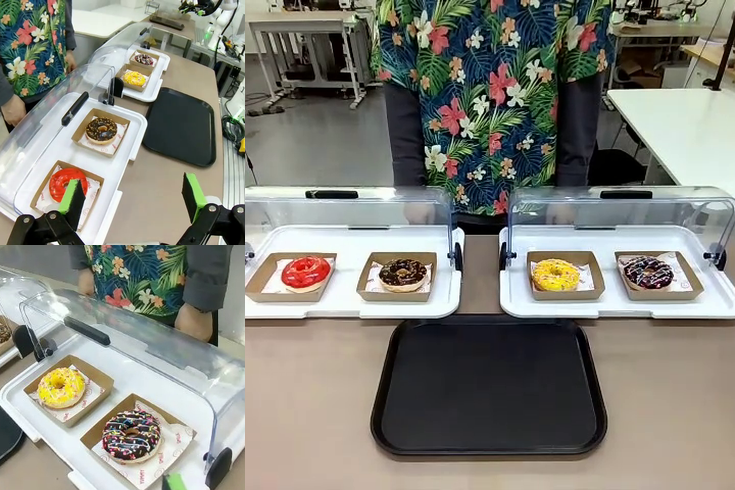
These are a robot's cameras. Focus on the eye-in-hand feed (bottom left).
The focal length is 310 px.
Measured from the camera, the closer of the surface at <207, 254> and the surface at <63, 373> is the surface at <207, 254>.
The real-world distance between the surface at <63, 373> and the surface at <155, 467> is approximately twenty-seven centimetres.
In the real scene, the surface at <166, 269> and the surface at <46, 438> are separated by forty-one centimetres, point to point.
